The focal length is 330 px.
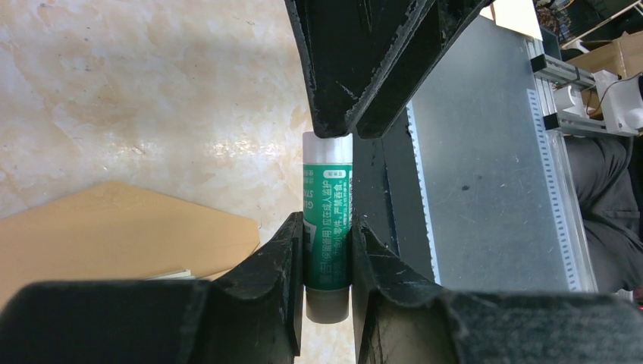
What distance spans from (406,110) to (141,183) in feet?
1.05

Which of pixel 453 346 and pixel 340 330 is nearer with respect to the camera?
pixel 453 346

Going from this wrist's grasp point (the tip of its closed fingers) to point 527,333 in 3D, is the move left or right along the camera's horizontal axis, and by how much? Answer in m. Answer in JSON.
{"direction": "right", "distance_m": 0.019}

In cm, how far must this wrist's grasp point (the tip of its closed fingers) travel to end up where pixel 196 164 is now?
17.3

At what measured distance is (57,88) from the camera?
0.768ft

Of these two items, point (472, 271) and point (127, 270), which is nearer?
point (127, 270)

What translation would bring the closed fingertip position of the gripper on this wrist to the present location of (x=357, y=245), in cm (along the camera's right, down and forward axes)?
(1.0, 0.1, -4.1)

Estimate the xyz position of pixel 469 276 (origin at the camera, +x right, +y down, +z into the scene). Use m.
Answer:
(0.192, 0.127, 0.438)

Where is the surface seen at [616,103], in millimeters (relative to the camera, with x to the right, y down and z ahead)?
(705, -191, 788)

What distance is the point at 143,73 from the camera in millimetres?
268

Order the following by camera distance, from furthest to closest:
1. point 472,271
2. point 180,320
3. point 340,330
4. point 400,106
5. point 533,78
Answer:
1. point 533,78
2. point 472,271
3. point 340,330
4. point 400,106
5. point 180,320

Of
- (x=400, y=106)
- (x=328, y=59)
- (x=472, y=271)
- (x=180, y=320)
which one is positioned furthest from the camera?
(x=472, y=271)

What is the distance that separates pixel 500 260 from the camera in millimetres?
485

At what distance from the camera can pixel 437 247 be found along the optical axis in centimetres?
41.4

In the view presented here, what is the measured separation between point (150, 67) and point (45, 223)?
5.54 inches

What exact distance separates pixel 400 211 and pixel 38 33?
14.35 inches

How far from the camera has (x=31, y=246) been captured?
210mm

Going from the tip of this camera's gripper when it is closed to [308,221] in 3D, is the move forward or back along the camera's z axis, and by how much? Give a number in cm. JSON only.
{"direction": "back", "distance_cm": 2.5}

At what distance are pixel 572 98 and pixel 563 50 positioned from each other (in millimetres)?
2608

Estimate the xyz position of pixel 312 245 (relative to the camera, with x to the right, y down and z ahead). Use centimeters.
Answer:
(-0.6, 2.4, 12.3)

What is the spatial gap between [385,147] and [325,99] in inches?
11.65

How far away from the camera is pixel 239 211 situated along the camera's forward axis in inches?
11.41

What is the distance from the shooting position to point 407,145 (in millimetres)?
419

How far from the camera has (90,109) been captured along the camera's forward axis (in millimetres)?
243

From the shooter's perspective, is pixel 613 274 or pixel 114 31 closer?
pixel 114 31

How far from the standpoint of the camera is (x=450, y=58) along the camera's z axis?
1.683ft

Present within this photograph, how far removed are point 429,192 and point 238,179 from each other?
0.25 m
